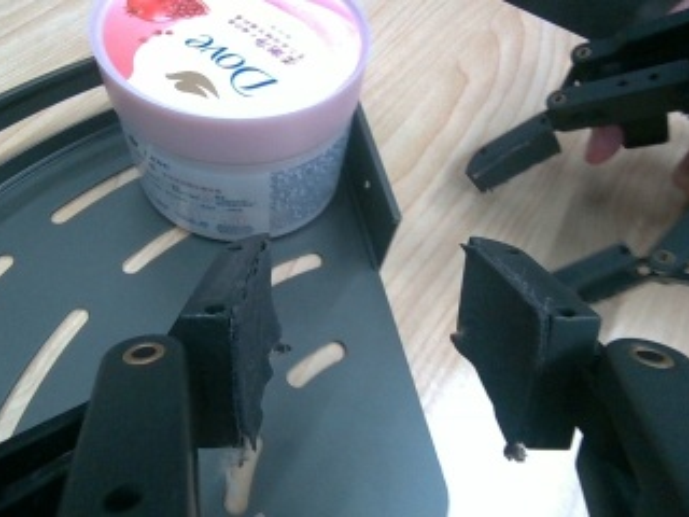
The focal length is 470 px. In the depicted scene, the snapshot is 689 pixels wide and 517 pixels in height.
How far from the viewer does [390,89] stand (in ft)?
0.876

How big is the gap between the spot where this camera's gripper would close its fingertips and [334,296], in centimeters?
7.9

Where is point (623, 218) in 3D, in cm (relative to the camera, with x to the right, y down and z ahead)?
(14.1, -2.0, 24.2)

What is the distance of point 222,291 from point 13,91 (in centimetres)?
15.7

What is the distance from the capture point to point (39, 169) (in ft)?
0.655

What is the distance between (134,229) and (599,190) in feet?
0.758

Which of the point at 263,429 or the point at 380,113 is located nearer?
the point at 263,429

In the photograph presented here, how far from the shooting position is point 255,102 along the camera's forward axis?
14.4cm

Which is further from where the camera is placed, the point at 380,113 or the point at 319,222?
the point at 380,113

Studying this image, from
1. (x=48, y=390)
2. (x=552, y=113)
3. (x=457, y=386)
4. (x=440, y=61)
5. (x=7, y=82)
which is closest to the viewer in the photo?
(x=48, y=390)

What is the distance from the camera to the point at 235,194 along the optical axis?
16.8 centimetres

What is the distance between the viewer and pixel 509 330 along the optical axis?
8.4 centimetres

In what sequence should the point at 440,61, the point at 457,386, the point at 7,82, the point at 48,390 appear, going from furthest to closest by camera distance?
the point at 440,61 > the point at 7,82 > the point at 457,386 > the point at 48,390

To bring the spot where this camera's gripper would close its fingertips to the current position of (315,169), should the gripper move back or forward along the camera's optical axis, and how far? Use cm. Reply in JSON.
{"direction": "forward", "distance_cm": 6.2}

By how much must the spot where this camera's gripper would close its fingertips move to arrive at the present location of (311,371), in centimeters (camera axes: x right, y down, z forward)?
(-1.7, 3.5, 6.1)

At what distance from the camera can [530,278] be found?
84mm

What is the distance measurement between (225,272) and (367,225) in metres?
0.122

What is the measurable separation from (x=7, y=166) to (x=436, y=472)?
209 mm

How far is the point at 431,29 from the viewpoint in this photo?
0.999 feet

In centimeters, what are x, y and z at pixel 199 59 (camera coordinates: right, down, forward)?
(-4.7, -6.5, 15.0)

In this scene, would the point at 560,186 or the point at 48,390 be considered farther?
the point at 560,186

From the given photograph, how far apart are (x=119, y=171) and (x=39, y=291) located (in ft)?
0.211

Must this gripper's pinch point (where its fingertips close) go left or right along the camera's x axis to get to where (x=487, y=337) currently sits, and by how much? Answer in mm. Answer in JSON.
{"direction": "right", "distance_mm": 23}

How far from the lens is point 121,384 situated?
0.063 meters

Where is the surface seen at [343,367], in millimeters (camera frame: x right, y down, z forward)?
(-1, 41, 178)

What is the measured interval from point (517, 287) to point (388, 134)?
7.09 inches

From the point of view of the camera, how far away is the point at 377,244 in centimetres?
19.8
